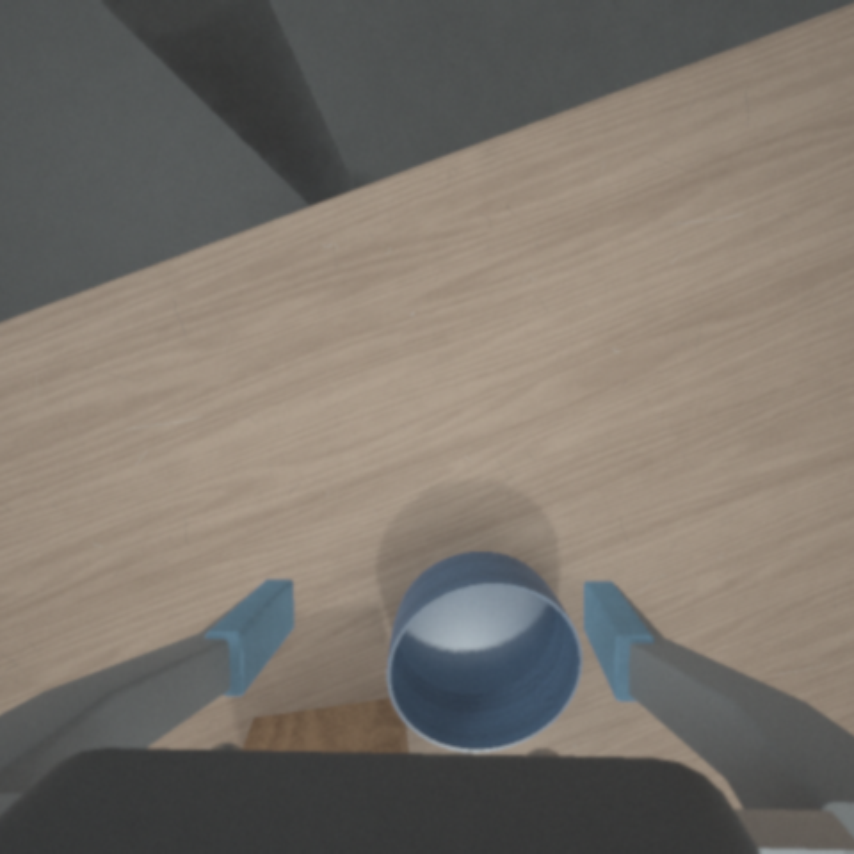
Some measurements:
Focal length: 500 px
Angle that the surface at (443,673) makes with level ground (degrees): 0 deg
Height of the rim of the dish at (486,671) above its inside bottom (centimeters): 3.3 cm
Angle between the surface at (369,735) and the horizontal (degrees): 90 deg
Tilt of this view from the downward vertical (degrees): 14 deg
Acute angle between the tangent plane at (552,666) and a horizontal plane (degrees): 83 deg
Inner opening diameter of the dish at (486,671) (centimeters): 8.8 cm
